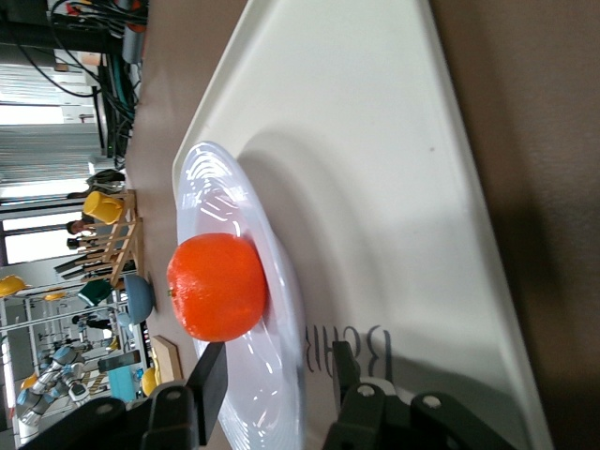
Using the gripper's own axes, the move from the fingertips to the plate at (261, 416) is two centimetres left, seven centimetres down and seven centimetres forward.
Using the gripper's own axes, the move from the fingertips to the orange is four centimetres left, two centimetres up and seven centimetres forward.
